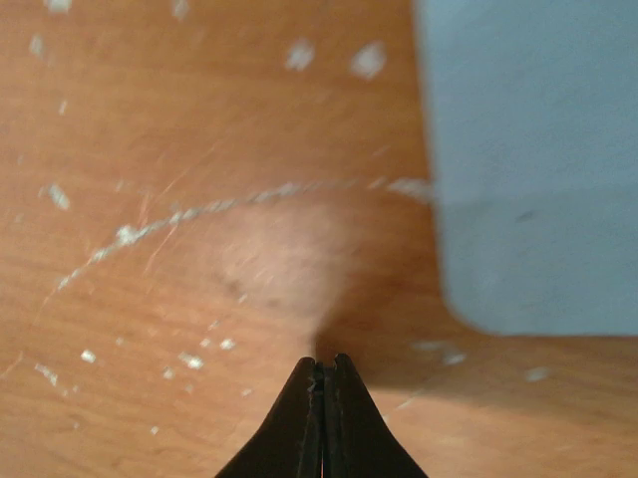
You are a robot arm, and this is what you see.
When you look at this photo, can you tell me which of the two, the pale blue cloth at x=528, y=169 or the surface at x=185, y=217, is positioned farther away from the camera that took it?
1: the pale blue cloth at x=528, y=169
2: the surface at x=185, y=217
2
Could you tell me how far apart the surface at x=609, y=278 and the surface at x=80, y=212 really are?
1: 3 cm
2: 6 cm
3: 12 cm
3
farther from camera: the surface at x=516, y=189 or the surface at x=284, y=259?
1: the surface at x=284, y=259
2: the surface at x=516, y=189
1
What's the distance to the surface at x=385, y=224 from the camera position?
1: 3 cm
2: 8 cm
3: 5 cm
2
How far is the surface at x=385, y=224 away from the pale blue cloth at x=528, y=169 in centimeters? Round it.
3 cm
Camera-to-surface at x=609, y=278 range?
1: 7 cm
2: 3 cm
1
